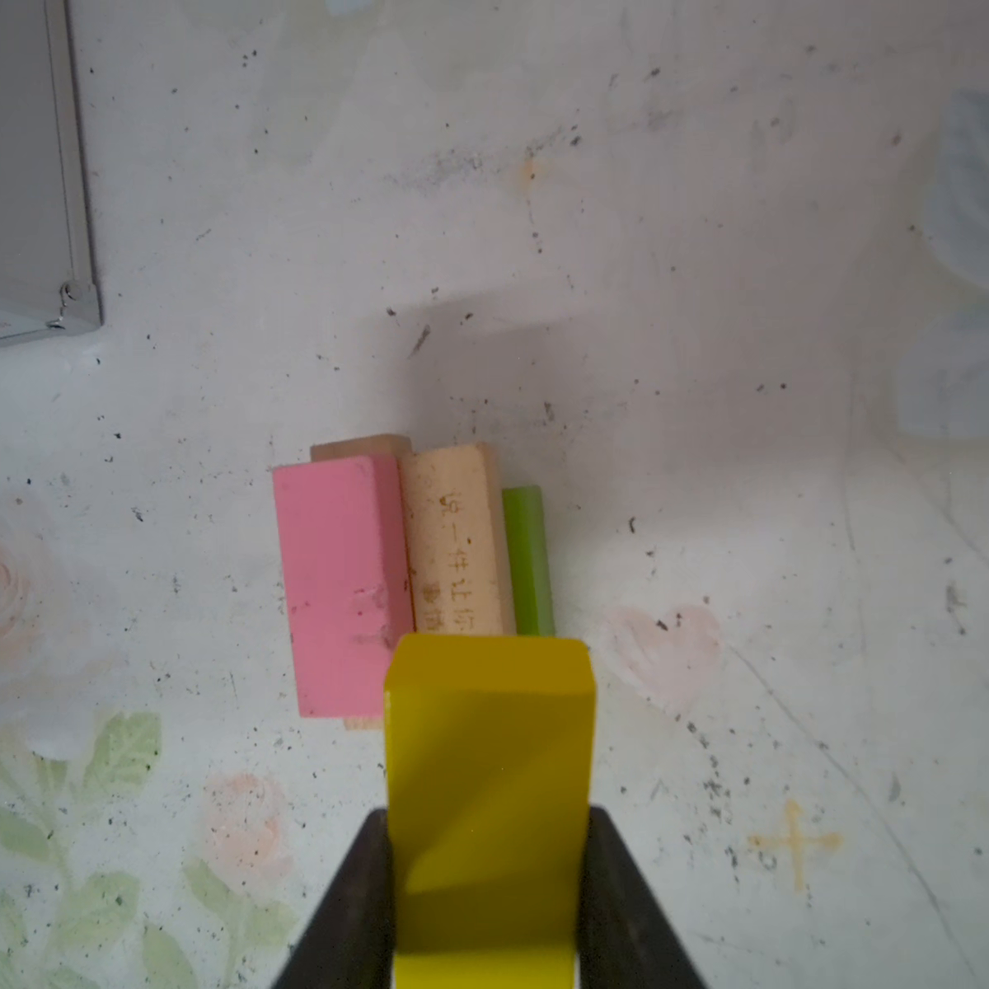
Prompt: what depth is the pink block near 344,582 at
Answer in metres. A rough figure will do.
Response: About 0.13 metres.

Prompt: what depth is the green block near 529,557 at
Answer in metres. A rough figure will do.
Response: About 0.16 metres.

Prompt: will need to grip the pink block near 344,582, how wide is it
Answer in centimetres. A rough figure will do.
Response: About 3 centimetres.

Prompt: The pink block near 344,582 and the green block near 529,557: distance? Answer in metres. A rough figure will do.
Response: About 0.05 metres.

